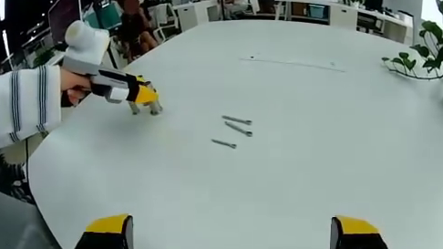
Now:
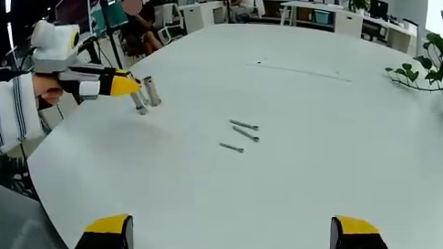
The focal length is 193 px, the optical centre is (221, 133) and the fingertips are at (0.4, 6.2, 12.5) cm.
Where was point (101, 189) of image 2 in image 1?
[97, 190]
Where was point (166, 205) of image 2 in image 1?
[160, 204]
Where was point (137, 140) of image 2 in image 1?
[132, 140]
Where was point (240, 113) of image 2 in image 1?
[233, 109]
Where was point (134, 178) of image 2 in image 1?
[129, 177]
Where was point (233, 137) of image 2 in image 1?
[226, 132]
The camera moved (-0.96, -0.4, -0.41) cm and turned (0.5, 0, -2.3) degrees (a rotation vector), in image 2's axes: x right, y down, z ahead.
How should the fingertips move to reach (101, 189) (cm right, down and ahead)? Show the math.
Same point in image 1: (97, 190)
Lens distortion: too large to triangulate
Estimated depth ≈ 25.2 cm
Right of the camera ≈ -18.9 cm
Down from the camera ≈ 8.8 cm
From the fingertips = (right, down, depth) − fingertips = (-18.9, 8.8, 25.2) − (0.4, 6.2, 12.5) = (-19.3, 2.6, 12.7) cm
Between the fingers? no
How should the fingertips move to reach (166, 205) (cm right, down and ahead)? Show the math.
Same point in image 1: (160, 204)
Lens distortion: small
Without the rotation = (160, 204) rotated by (-0.5, 0, 2.3) degrees = (157, 203)
Shift in x = 157 − 166 = -9 px, too small to triangulate
Estimated depth ≈ 22.7 cm
Right of the camera ≈ -7.1 cm
Down from the camera ≈ 9.2 cm
From the fingertips = (right, down, depth) − fingertips = (-7.1, 9.2, 22.7) − (0.4, 6.2, 12.5) = (-7.5, 3.0, 10.2) cm
Between the fingers? no
